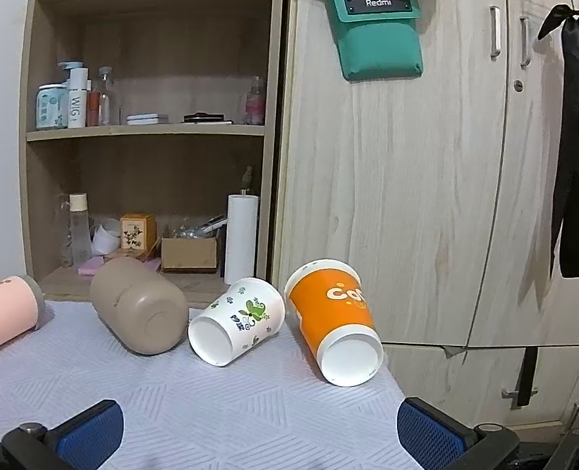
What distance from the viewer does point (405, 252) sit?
0.714 metres

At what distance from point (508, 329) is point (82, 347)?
2.479ft

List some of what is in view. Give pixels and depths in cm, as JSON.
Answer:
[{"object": "tan cup", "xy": [141, 314], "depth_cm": 36.2}, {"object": "orange cup", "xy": [336, 319], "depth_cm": 37.3}, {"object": "white printed cup", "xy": [237, 321], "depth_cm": 37.5}]

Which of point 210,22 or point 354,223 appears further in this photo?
point 210,22

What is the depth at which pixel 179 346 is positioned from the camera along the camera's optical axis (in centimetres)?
40.6

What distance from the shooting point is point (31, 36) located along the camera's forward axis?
0.655 m

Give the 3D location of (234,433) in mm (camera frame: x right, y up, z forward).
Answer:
(-40, -144, 286)

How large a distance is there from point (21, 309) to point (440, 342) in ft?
2.273

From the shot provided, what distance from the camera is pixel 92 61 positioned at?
3.018 feet

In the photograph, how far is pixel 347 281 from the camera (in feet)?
1.444

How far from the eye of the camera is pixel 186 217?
1020mm

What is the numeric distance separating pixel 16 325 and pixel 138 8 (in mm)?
755

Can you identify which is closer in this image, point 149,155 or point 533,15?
point 533,15

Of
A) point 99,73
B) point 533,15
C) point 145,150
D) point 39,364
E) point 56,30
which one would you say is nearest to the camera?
point 39,364

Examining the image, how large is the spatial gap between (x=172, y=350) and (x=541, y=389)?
0.844 meters

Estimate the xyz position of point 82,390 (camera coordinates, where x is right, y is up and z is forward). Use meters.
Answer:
(-0.175, -0.127, 0.311)

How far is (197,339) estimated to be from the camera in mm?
384

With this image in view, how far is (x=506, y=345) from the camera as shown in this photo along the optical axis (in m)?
0.769
